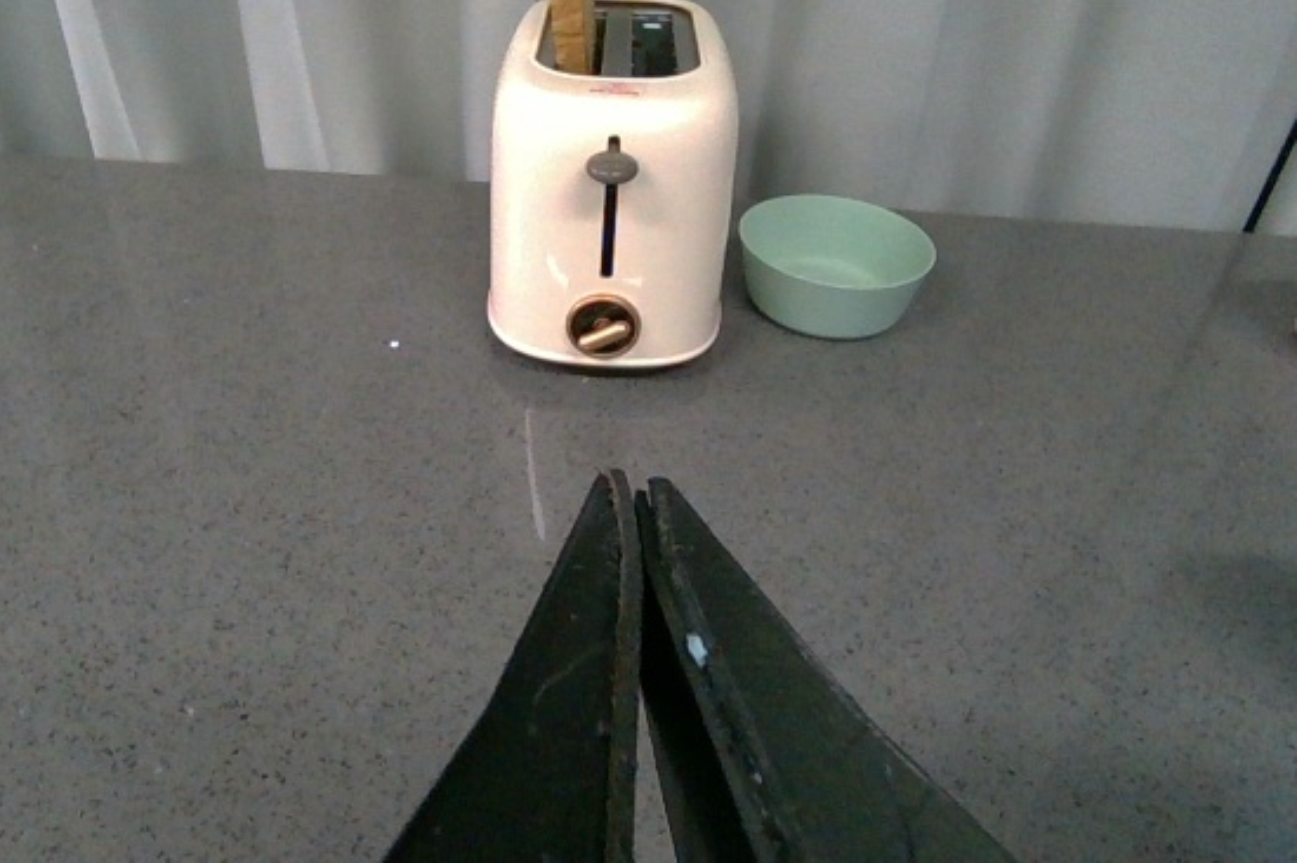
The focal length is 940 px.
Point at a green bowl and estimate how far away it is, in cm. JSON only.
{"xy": [828, 255], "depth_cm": 64.2}
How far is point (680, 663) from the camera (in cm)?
7.6
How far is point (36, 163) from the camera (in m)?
0.803
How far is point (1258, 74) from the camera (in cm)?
64.5
